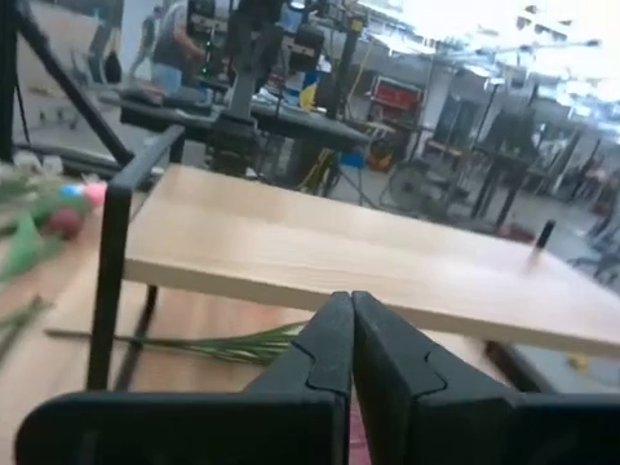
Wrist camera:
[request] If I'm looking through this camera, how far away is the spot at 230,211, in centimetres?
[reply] Roughly 29.3 cm.
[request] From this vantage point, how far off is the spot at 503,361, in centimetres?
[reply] Roughly 48.4 cm.
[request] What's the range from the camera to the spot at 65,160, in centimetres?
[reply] Roughly 70.4 cm.
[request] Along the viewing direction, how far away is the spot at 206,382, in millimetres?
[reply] Roughly 338 mm.
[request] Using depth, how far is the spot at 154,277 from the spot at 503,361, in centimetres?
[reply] Roughly 43.3 cm.
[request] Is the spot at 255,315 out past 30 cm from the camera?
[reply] Yes.
